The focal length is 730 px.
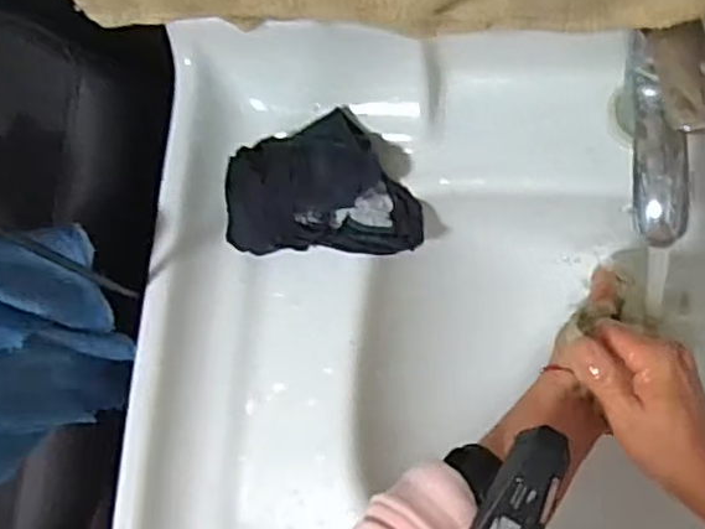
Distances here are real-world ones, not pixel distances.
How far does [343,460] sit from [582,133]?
317 millimetres

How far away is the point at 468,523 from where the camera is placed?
37.3 cm

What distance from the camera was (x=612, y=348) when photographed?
42.2cm

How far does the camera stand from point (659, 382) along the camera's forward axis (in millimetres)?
406

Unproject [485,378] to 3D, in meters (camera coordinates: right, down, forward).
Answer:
(0.121, 0.103, 0.646)

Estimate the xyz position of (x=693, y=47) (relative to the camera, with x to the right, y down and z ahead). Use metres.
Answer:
(0.183, -0.118, 0.364)

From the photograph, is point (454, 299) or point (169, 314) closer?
point (169, 314)

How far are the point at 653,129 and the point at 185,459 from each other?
1.333ft

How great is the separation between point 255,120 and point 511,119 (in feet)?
0.657

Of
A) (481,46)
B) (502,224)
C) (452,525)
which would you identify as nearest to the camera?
(452,525)

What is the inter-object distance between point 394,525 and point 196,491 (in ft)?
0.771

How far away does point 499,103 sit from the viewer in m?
0.573

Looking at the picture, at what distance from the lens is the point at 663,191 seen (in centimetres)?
41.8

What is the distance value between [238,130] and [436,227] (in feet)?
0.565

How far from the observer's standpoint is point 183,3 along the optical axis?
0.408 meters

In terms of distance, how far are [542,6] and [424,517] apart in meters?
0.268

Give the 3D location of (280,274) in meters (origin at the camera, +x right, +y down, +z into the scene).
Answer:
(-0.049, 0.008, 0.599)

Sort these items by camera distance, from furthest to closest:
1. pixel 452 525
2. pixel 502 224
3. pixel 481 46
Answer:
1. pixel 502 224
2. pixel 481 46
3. pixel 452 525

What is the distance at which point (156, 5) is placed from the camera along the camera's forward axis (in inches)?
16.27

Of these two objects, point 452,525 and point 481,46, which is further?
point 481,46

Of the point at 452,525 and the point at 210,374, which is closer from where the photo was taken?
the point at 452,525

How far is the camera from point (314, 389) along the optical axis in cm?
58.7

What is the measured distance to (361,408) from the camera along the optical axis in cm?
58.1
